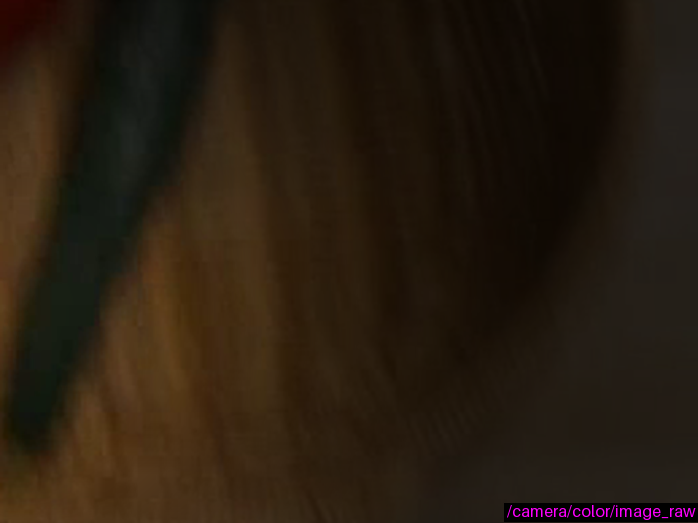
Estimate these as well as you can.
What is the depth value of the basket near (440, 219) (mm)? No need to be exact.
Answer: 467 millimeters
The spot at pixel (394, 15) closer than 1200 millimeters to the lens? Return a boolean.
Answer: True
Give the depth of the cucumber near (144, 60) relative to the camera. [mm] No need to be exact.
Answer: 466 millimeters
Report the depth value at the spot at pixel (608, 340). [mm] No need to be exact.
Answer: 463 millimeters
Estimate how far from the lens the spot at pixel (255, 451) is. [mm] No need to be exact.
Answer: 450 millimeters
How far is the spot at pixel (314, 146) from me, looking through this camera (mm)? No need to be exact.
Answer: 494 millimeters
